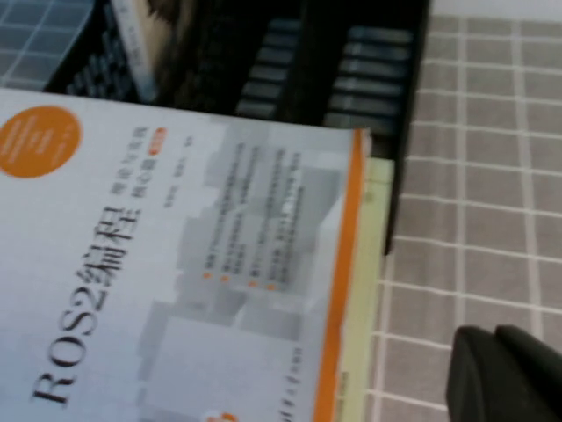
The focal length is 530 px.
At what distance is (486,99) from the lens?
0.479m

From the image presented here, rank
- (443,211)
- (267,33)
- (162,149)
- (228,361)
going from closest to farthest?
(228,361) → (162,149) → (443,211) → (267,33)

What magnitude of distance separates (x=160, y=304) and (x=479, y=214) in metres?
0.273

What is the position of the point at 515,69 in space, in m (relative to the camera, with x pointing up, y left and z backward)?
(0.141, -0.218, -0.496)

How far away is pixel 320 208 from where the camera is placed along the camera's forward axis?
0.263 metres

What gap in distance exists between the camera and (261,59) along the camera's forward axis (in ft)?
1.733

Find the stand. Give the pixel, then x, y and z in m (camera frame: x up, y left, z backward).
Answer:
[351, 70], at (0.145, -0.069, -0.510)

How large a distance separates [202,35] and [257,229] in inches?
8.85

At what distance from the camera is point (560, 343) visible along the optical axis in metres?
0.357

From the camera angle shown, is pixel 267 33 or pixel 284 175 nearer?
pixel 284 175

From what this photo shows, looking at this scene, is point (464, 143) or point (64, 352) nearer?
point (64, 352)

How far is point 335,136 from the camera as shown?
285mm

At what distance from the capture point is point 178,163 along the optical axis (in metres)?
0.283

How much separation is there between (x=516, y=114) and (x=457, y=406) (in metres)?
0.414

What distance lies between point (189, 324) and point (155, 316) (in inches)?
0.64

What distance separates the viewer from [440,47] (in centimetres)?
52.1

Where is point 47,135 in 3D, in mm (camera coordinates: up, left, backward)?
(48, 128, -298)

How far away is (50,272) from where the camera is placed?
0.257 metres

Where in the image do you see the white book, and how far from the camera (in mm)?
(176,264), 254 mm
